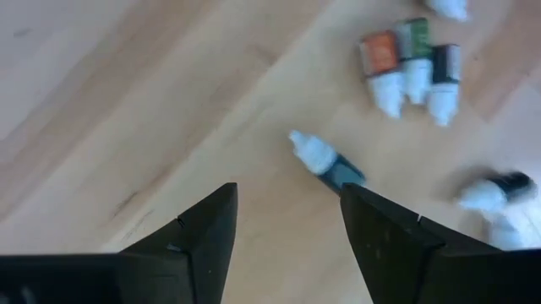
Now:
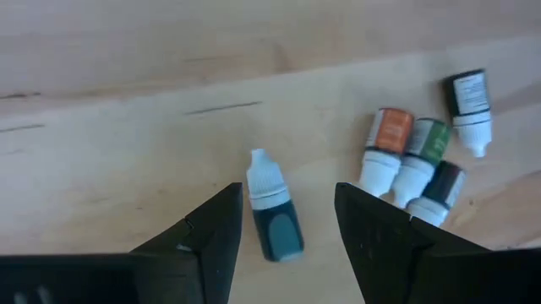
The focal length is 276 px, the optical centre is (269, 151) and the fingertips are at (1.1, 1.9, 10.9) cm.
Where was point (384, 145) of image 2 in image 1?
[380, 69]
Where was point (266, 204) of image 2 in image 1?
[323, 168]
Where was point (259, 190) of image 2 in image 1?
[313, 161]
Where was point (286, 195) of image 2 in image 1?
[332, 152]
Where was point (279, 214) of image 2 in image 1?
[335, 167]
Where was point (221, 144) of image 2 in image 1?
[266, 146]
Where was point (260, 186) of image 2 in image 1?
[312, 158]
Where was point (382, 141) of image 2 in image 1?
[377, 67]
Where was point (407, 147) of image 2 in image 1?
[398, 57]
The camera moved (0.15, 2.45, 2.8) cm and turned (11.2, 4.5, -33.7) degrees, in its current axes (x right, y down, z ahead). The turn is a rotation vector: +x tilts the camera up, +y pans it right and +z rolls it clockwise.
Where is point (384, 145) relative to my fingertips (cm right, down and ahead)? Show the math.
Match in image 1: (380, 69)
Lens distortion: small
Corrected for the turn = (380, 69) rotated by (-11.2, -4.5, 33.7) degrees = (365, 189)
Disparity in y = 189 - 145 = 44 px
Pixels from centre = 189 - 151 = 38 px
Depth = (focal length * move down - pixels from centre * move ahead) / disparity = (276 * 2.45 - 38 * 2.8) / 44 = (676.2 - 106.4) / 44 = 569.8 / 44 = 12.9 cm
Right of the camera = (x - centre x) * depth / focal length = (384 - 269) * 12.9 / 276 = 5.4 cm
Down from the camera = (y - centre y) * depth / focal length = (145 - 151) * 12.9 / 276 = -0.3 cm
From the fingertips = (right, down, depth) - fingertips = (5.4, -0.3, 12.9) - (1.1, 1.9, 10.9) = (4.3, -2.2, 2.0) cm
Would the fingertips close on that exact spot? no
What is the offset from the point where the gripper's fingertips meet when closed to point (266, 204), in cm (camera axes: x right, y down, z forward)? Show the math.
Match in image 1: (323, 168)
Lens distortion: small
Corrected for the turn = (323, 168) rotated by (-11.2, -4.5, 33.7) degrees = (269, 242)
Disparity in y = 242 - 204 = 38 px
Pixels from centre = 242 - 151 = 91 px
Depth = (focal length * move down - pixels from centre * move ahead) / disparity = (276 * 2.45 - 91 * 2.8) / 38 = (676.2 - 254.8) / 38 = 421.4 / 38 = 11.1 cm
Right of the camera = (x - centre x) * depth / focal length = (266 - 269) * 11.1 / 276 = -0.1 cm
Down from the camera = (y - centre y) * depth / focal length = (204 - 151) * 11.1 / 276 = 2.1 cm
From the fingertips = (right, down, depth) - fingertips = (-0.1, 2.1, 11.1) - (1.1, 1.9, 10.9) = (-1.2, 0.2, 0.2) cm
Would the fingertips close on that exact spot? yes
